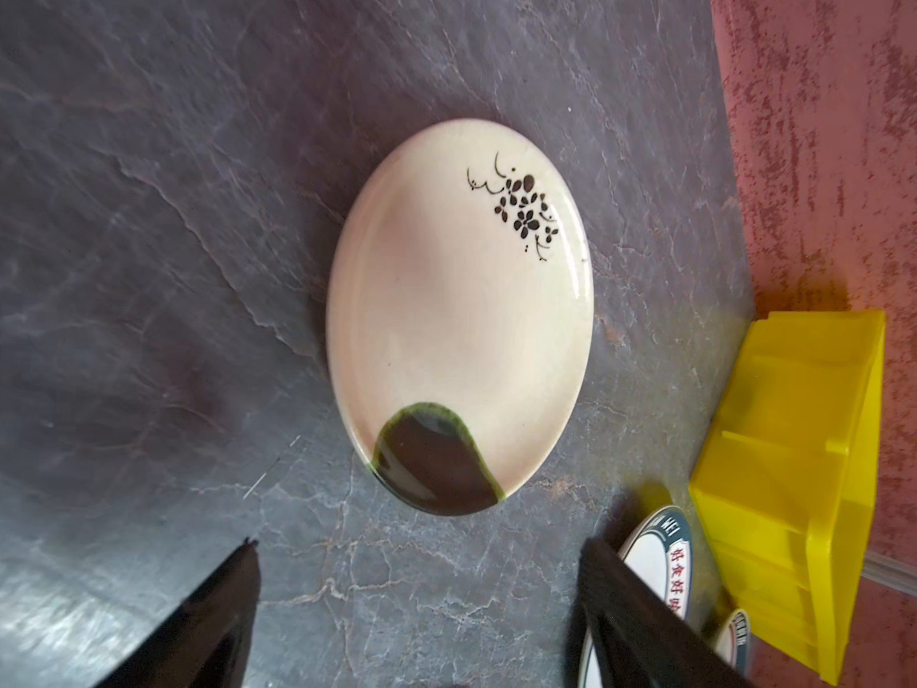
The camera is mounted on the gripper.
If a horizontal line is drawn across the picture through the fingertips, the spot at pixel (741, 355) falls above it.
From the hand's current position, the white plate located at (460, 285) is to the right.
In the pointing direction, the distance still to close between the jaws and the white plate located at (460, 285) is 0.098 metres.
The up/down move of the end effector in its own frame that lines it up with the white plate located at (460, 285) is 0.032 metres up.
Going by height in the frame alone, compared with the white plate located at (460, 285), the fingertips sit lower.
